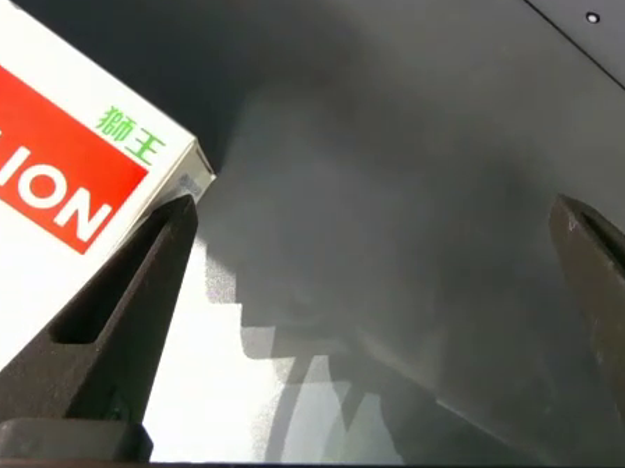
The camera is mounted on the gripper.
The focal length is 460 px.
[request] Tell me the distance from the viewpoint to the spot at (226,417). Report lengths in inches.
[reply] 7.0
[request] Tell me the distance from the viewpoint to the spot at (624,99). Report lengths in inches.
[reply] 7.9
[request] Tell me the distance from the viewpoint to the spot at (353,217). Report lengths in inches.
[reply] 7.6
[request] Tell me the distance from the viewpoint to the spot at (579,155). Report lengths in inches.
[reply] 8.2
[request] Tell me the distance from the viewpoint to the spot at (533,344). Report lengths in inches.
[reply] 7.9
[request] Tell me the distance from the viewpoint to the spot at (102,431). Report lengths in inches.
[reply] 2.5
